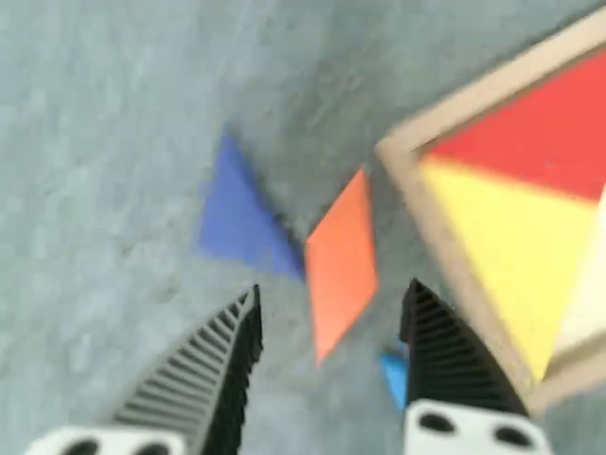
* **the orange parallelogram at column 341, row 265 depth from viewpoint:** 17.2cm.
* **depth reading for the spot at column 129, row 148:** 18.3cm.
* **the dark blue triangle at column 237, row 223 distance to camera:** 17.4cm.
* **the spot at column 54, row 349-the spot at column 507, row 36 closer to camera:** The spot at column 507, row 36.
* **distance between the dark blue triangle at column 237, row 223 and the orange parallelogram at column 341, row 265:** 4.6cm.
